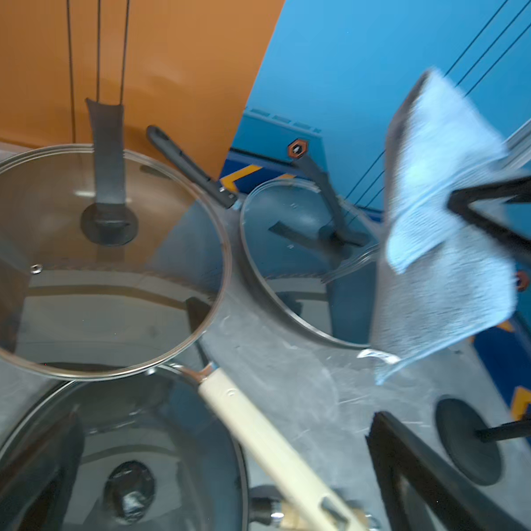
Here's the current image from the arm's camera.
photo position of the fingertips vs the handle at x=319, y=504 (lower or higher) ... Higher.
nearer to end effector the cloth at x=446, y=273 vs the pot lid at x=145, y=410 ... The cloth.
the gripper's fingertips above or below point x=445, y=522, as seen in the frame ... Above.
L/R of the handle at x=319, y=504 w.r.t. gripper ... Right.
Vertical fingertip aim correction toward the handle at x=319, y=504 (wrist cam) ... Down.
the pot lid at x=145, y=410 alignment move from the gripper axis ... 0.097 m left; 0.215 m down.
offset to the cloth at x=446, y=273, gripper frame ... 0.169 m right; 0.024 m down; 0.138 m forward.
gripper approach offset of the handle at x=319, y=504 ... 0.071 m.
